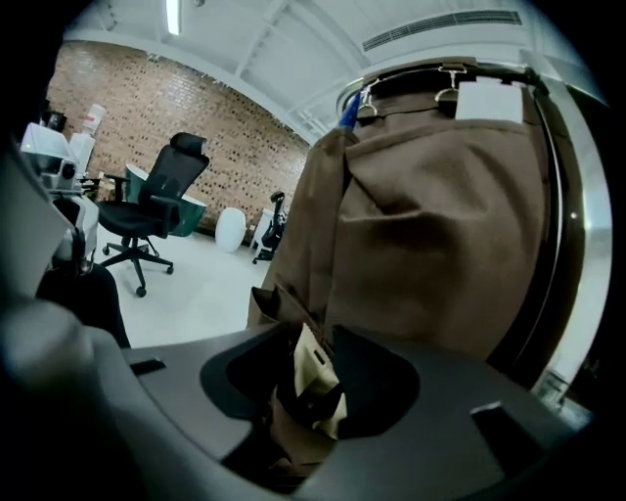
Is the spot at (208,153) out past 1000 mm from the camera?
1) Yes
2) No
1
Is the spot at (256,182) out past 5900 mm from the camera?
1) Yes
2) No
2
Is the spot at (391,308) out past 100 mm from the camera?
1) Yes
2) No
2
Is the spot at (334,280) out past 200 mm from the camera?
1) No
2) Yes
1
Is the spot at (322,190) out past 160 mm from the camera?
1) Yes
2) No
2
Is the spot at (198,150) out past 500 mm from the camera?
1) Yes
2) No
1
